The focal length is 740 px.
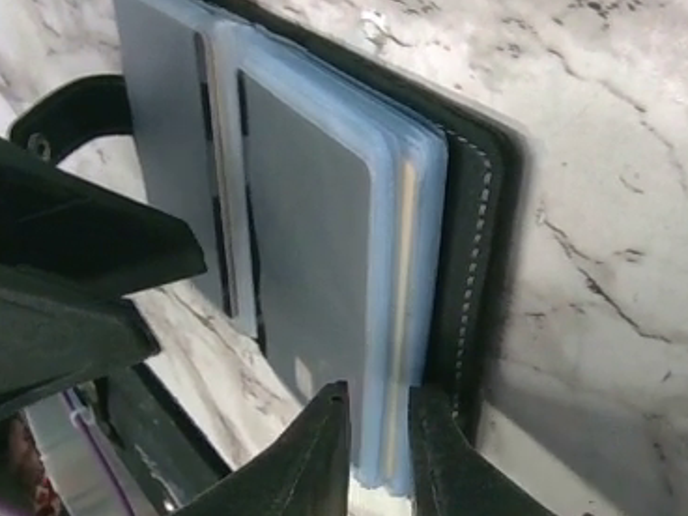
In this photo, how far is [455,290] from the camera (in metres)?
0.137

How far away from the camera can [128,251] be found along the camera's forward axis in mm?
204

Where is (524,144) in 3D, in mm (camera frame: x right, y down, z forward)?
(29, -18, 119)

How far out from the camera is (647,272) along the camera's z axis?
107mm

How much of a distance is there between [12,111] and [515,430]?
14.04 inches

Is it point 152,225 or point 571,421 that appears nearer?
point 571,421

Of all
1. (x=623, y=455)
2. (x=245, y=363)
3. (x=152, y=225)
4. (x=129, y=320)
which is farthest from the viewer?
(x=245, y=363)

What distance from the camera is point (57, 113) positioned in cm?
24.2

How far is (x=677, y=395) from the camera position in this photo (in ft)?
0.358

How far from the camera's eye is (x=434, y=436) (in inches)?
4.24

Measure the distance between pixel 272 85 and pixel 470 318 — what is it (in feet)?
0.206

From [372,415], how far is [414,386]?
0.027 metres

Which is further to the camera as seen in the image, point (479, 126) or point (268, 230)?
point (268, 230)

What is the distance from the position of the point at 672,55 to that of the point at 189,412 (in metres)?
0.288

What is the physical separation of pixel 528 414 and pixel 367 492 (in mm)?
89

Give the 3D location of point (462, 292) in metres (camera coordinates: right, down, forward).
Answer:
(0.022, 0.007, 0.135)

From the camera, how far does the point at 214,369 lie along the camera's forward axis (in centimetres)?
28.9

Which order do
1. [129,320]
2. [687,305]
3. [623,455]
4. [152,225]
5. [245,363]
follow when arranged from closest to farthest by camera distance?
1. [687,305]
2. [623,455]
3. [129,320]
4. [152,225]
5. [245,363]

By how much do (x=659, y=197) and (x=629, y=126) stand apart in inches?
0.43

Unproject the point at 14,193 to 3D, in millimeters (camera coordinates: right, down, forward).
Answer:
(-85, -16, 199)

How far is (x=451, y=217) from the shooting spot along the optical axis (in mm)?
132

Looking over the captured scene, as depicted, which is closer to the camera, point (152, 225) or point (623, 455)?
point (623, 455)

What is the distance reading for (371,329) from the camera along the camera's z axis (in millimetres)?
149
